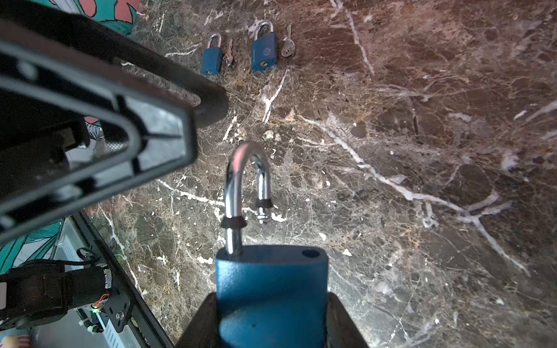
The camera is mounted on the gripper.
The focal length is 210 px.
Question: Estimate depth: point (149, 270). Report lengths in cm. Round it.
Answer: 36 cm.

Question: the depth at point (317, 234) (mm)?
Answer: 232 mm.

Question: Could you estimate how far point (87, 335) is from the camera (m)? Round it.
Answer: 0.42 m.

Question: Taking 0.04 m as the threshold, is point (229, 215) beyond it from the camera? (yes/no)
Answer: Yes.

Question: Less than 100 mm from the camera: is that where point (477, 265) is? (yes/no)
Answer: No.

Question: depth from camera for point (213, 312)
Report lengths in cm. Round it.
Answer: 8 cm.

